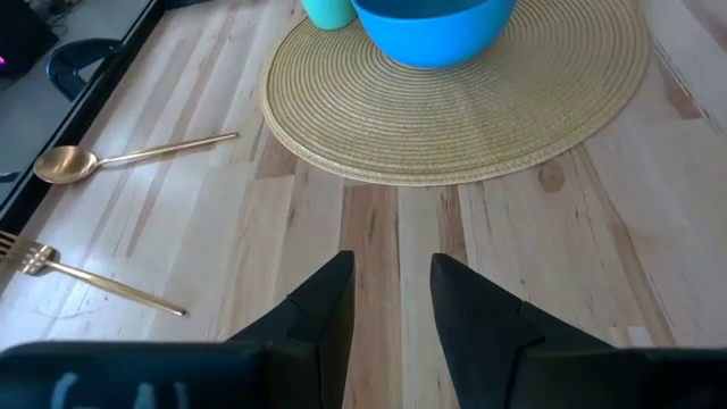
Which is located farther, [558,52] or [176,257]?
[558,52]

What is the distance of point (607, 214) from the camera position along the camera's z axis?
236 millimetres

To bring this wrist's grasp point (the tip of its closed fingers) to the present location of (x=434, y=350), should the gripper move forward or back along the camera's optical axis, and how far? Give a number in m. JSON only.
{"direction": "forward", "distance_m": 0.102}

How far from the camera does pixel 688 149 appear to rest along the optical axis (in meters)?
0.249

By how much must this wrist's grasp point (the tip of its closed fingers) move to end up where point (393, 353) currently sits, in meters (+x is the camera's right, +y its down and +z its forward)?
(0.006, 0.066, 0.106)

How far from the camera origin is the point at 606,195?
24.3 centimetres

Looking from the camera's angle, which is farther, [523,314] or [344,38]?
[344,38]

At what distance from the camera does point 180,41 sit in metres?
0.520

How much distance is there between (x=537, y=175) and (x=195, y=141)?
318 mm

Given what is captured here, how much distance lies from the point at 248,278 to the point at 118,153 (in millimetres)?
245

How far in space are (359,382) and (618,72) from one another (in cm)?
31.5

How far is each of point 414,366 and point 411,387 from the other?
0.038 ft

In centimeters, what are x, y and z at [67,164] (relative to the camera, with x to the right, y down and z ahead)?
(-30.8, -4.6, 37.5)

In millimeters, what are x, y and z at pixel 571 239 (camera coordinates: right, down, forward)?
(130, 19, 232)

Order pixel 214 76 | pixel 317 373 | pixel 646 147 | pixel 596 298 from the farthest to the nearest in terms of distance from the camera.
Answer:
pixel 214 76, pixel 646 147, pixel 596 298, pixel 317 373

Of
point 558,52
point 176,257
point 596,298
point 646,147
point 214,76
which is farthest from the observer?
point 214,76

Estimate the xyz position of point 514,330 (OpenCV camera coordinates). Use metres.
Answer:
(0.025, 0.021, 0.063)

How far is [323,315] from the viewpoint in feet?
0.218

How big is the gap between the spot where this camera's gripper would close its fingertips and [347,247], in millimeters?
157

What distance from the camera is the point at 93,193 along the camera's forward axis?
361mm

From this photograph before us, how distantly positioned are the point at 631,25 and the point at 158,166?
466 mm

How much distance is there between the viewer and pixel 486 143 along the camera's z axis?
28.9 cm

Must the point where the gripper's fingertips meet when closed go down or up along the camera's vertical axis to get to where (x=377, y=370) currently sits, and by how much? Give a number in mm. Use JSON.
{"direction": "down", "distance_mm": 75}

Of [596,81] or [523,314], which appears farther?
[596,81]

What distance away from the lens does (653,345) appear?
19.0 centimetres

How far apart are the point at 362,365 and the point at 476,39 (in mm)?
268

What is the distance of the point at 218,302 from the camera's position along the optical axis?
26.0cm
